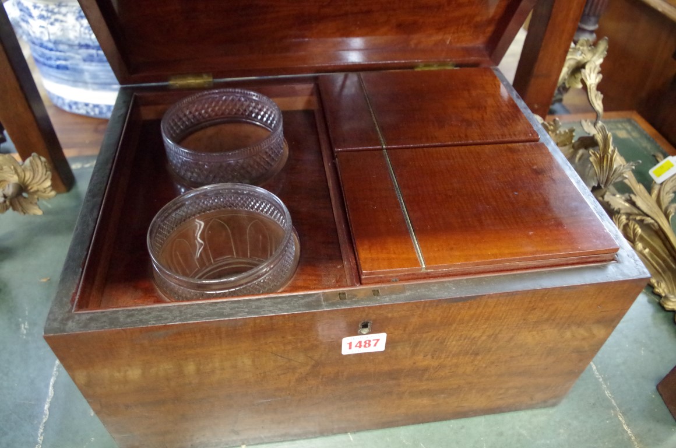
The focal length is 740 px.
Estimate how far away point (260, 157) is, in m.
0.637
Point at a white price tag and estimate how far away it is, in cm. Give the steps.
Pixel: (364, 343)
Edges: (342, 347), (387, 338)
Span in the image = √((387 − 342)² + (347 − 338)²) = 46 px
Physical span ≈ 3.3 cm
Depth = focal length × physical span ÷ span in the image = 740 × 3.3 ÷ 46 = 53.1 cm
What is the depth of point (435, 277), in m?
0.535
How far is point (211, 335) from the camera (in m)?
0.517
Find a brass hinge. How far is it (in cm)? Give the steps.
Pixel: (191, 81)
Edges: (169, 83), (212, 80)
Span in the image = √((212 − 169)² + (83 − 80)²) = 43 px
Physical span ≈ 4.2 cm
Depth = focal length × physical span ÷ span in the image = 740 × 4.2 ÷ 43 = 72.3 cm
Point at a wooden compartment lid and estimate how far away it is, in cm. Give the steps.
Pixel: (467, 213)
Edges: (345, 203), (601, 223)
Span in the image = √((601 − 345)² + (223 − 203)²) = 257 px
Physical span ≈ 19.8 cm
Depth = focal length × physical span ÷ span in the image = 740 × 19.8 ÷ 257 = 57.0 cm
